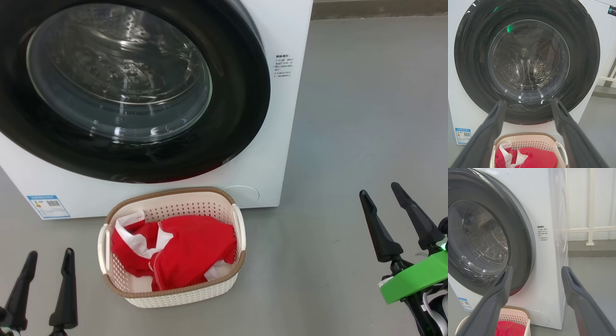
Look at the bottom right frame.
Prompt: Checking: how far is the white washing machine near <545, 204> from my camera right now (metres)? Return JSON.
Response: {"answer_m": 0.313}

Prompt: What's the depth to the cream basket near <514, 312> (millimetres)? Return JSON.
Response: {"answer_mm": 523}

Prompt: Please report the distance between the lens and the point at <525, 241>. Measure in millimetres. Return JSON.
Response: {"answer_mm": 333}

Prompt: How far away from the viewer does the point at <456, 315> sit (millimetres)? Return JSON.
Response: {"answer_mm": 706}

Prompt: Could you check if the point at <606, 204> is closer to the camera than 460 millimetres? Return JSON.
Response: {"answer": false}

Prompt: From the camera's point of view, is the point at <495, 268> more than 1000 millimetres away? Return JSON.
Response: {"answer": false}

